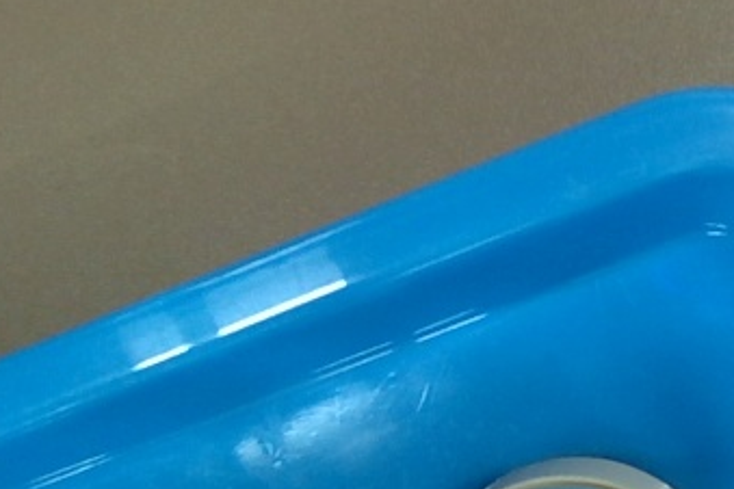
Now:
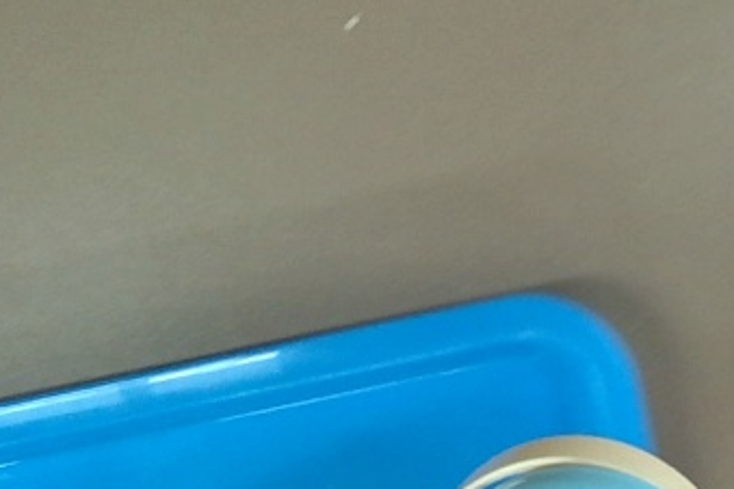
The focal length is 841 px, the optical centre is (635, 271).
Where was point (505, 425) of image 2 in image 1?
[669, 371]
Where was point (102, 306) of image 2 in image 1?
[15, 270]
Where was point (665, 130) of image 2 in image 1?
out of view
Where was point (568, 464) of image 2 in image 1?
moved
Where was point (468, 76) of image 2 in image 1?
out of view
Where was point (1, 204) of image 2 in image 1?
out of view
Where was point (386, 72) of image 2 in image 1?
out of view
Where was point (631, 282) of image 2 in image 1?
out of view
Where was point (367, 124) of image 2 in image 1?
out of view
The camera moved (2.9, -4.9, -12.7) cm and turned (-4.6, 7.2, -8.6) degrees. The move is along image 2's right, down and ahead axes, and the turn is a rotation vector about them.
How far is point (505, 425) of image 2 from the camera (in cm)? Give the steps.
In image 1: (669, 371)
Lens distortion: small
Without the rotation = (669, 371) rotated by (4.6, -7.2, 8.6) degrees = (553, 299)
Disparity in y = 299 - 425 = -126 px
Pixels from centre = 299 - 271 = 28 px
Depth = (focal length * move down - pixels from centre * move ahead) / disparity = (841 * (-4.9) - 28 * (-12.7)) / (-126) = (-4120.9 - (-355.6)) / (-126) = -3765.3 / (-126) = 29.9 cm
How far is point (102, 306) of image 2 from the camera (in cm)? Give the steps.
In image 1: (15, 270)
Lens distortion: too large to triangulate
Depth ≈ 29.2 cm
